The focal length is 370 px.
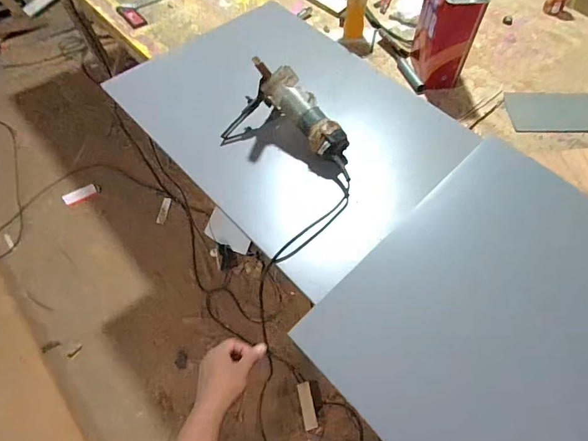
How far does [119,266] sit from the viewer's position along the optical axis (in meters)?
1.931

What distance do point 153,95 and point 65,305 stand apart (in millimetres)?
1245

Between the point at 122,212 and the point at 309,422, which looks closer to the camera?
the point at 309,422

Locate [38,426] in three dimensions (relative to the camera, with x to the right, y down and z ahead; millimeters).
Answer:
(-874, 712, 1364)

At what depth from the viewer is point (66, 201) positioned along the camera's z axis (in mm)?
1912

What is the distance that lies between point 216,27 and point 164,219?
978 mm

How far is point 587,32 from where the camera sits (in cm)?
115.9

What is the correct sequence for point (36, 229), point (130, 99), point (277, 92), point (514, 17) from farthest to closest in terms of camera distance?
1. point (36, 229)
2. point (514, 17)
3. point (130, 99)
4. point (277, 92)

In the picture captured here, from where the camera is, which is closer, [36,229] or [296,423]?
[296,423]

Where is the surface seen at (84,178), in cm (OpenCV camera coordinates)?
(-101.7, -20.7, 193.8)

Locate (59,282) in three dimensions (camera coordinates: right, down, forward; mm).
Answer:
(-1082, 289, 1841)

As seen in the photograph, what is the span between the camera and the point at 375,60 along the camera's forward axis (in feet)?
3.644

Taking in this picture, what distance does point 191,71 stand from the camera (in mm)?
1128

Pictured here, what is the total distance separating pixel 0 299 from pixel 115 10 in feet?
4.007

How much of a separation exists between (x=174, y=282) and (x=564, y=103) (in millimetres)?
1568

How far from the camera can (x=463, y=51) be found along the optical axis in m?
0.921

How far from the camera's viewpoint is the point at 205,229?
1.805 metres

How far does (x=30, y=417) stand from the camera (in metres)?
1.380

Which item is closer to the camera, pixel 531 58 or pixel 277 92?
pixel 277 92

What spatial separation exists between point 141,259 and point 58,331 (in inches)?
18.24

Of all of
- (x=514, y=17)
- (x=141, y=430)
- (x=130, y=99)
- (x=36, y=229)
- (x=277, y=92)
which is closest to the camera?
(x=277, y=92)

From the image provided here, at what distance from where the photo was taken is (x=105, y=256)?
1919mm

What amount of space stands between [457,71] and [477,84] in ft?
0.313
